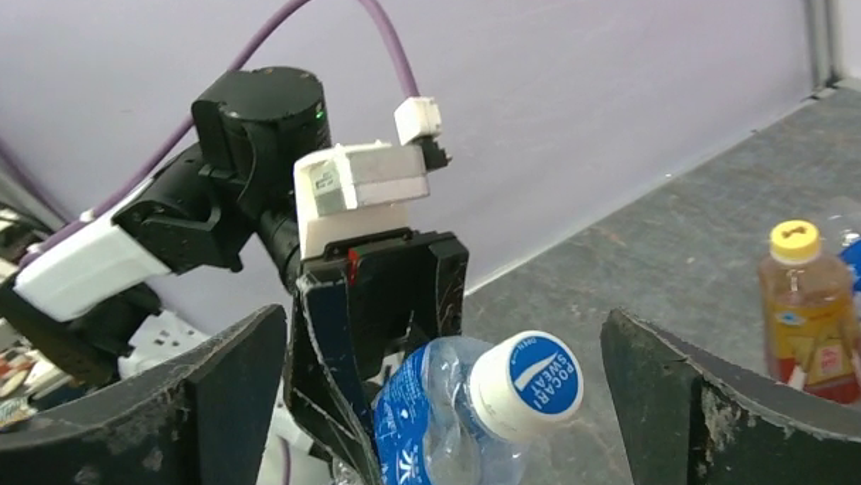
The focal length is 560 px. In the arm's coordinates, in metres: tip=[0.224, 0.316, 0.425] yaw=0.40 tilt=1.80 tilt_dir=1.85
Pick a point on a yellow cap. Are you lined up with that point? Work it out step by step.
Yellow cap: at (795, 237)
Going straight down, the gripper lands at: (503, 407)
Offset right in the picture ≈ 0.171 m
Offset up in the picture ≈ 0.208 m
Picture right, in the arm's axes = (cos(yaw), sin(yaw)) = (cos(0.40), sin(0.40)) = (0.921, 0.389)
Picture up, in the arm's axes = (-sin(yaw), cos(yaw)) = (-0.389, 0.921)
Move = offset right × picture right + offset up × picture up = 0.171 × (0.921, 0.389) + 0.208 × (-0.389, 0.921) = (0.077, 0.258) m
New position = tip + move = (0.224, 0.316) + (0.077, 0.258) = (0.301, 0.574) m
Distance to move = √(0.077² + 0.258²) = 0.269 m
Lined up (within 0.02 m)? 0.269 ≥ 0.02, so no
